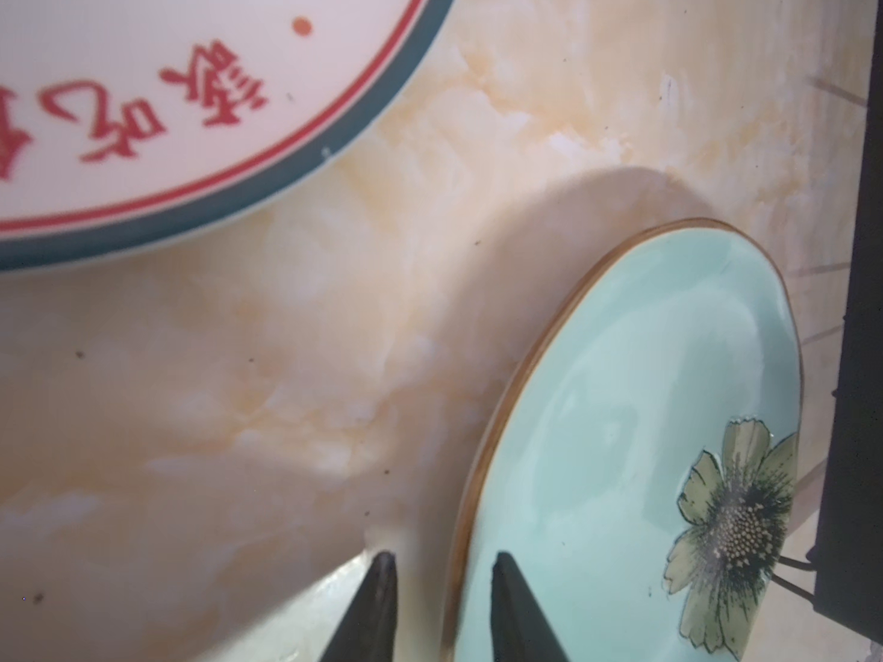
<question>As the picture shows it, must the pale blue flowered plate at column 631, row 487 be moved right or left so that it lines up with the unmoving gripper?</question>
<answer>left</answer>
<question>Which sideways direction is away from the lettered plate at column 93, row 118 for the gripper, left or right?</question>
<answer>right</answer>
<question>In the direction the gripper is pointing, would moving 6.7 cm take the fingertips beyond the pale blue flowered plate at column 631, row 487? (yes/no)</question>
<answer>yes</answer>
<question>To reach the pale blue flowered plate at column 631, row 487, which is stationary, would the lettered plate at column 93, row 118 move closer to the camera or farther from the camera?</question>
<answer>farther</answer>
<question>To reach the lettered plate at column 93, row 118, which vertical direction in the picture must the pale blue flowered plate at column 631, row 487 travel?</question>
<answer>up</answer>
